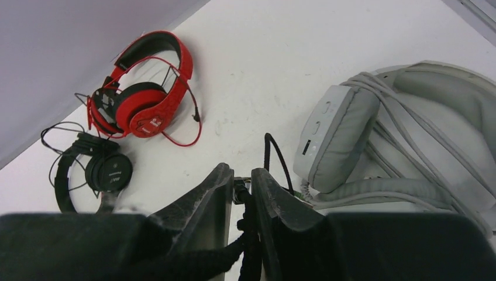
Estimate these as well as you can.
If the red headphones at (141, 108) were slid sideways to the nearer side edge of the photo, which edge would it reach, right or left?
left
Suppose the photo is turned upside down. Does the red headphones at (141, 108) end up nearer the bottom than the black headphones at (109, 167)?
yes
Suppose the red headphones at (141, 108) is slid to the right in the camera's view while the gripper stays still. Relative to the gripper, is the red headphones at (141, 108) moving away from it or toward it?
toward it
